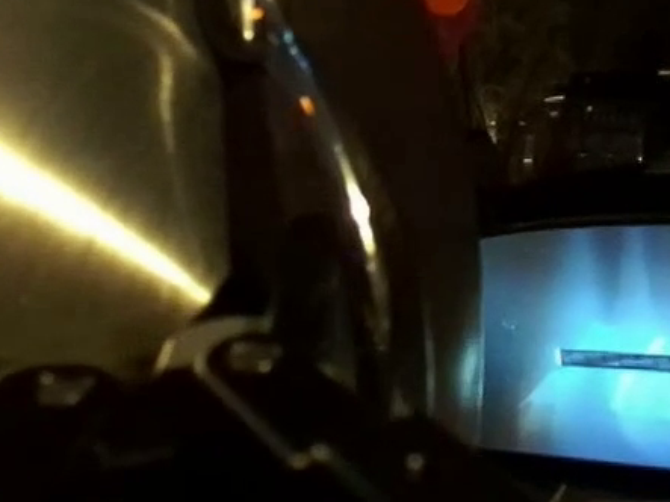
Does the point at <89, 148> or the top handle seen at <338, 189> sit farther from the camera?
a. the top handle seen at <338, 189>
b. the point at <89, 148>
a.
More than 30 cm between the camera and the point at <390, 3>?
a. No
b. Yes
a.
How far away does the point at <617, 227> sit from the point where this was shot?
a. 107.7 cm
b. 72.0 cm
b.
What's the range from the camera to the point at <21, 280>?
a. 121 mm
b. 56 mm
a.
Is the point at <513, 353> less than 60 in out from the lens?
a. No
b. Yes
b.
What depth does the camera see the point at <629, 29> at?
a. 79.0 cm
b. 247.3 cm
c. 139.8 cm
c.
